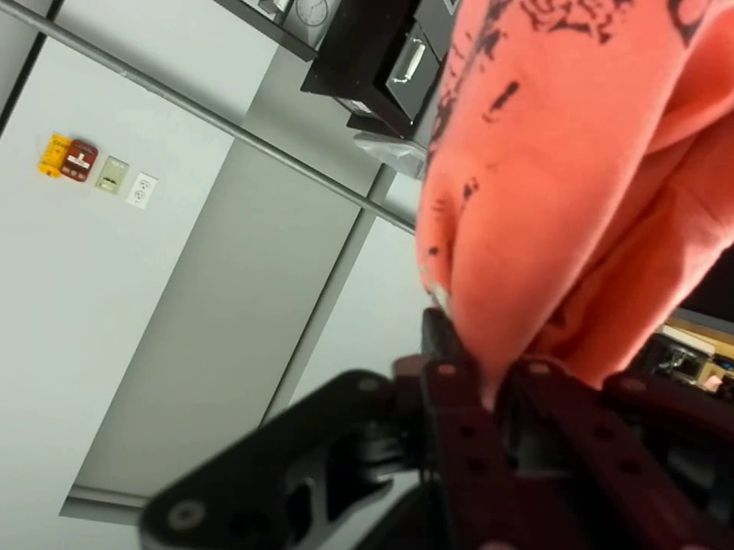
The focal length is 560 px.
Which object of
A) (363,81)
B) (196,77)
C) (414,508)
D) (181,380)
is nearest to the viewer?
(414,508)

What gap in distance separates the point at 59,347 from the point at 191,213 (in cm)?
69.0

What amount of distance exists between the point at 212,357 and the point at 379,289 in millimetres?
794

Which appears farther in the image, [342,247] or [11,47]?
[342,247]

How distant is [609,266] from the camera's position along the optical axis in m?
0.15

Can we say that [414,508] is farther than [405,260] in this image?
No

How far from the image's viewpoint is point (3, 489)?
82.33 inches

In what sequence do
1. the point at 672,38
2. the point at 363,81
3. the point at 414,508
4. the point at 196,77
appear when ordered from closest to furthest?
the point at 414,508
the point at 672,38
the point at 363,81
the point at 196,77

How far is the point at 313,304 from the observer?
2502mm

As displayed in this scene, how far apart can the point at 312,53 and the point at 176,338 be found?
4.023ft

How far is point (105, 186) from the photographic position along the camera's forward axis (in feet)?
6.38

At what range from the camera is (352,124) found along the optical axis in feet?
6.90

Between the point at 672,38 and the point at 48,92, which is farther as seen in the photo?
the point at 48,92

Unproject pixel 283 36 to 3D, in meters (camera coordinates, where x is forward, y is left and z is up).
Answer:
(1.854, 0.278, 0.793)

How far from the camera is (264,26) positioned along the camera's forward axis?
1.84 m

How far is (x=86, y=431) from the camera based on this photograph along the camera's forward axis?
217.5 centimetres

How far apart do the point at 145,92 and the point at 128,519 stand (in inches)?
70.11

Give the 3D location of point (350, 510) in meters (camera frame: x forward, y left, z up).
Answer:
(0.115, 0.003, -0.049)

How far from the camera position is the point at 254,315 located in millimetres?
2391

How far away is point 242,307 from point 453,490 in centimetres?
233.5

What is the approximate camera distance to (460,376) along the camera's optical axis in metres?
0.12

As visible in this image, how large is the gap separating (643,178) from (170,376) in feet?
7.80

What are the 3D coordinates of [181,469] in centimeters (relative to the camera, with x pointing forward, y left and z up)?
(247.1, 82.4, -86.5)
